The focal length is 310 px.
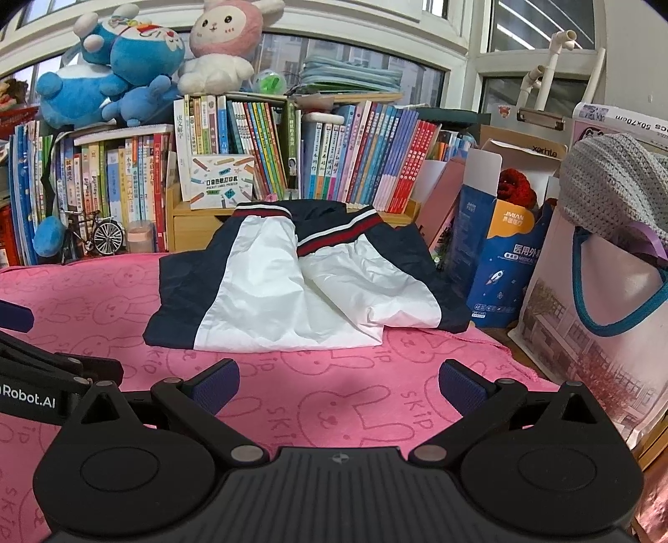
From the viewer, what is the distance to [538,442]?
5.3 cm

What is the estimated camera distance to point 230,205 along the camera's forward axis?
20.17 inches

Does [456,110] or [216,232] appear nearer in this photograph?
[216,232]

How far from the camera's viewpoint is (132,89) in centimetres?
39.0

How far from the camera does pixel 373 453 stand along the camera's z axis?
5.7cm

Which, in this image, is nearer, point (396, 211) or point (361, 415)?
point (361, 415)

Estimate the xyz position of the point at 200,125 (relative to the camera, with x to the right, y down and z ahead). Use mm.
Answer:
(-256, -299, 479)

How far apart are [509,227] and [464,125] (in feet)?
1.098

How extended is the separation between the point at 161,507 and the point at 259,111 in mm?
606

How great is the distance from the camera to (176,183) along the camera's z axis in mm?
508

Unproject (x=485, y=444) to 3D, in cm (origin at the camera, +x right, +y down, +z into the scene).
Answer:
(3.1, 3.3, 5.6)

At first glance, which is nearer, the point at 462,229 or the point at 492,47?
the point at 462,229

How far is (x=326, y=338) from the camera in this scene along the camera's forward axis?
0.343 m

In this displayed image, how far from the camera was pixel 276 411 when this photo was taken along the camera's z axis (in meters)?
0.264

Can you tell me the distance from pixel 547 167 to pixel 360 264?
35.5cm

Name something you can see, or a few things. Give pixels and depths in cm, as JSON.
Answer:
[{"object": "pink paper bag", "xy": [606, 334], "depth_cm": 22.5}, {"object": "pink bunny-print towel", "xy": [105, 301], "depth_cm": 35.6}]

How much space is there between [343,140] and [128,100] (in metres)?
0.412

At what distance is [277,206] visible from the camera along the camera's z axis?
491mm
